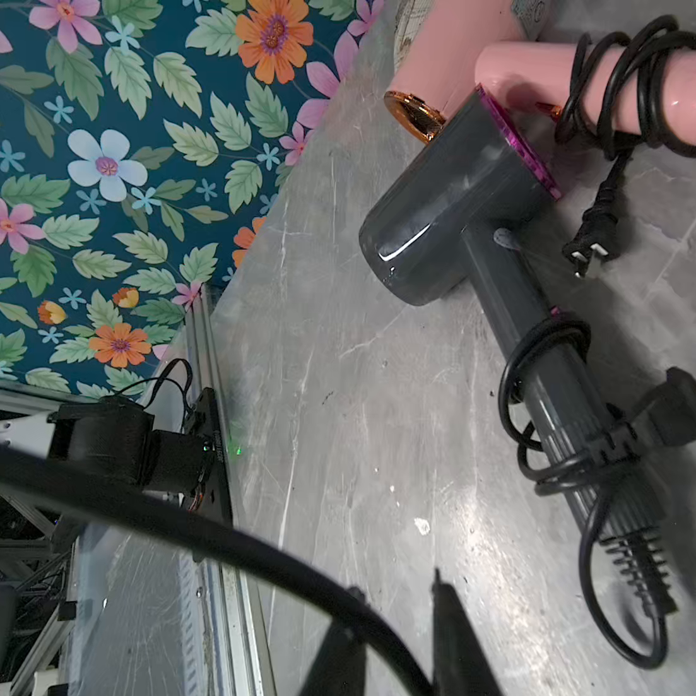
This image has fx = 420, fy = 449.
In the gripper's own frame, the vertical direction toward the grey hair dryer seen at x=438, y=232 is up.
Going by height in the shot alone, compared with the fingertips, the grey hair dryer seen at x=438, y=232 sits higher.
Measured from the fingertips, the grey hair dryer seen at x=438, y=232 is 19.9 centimeters away.
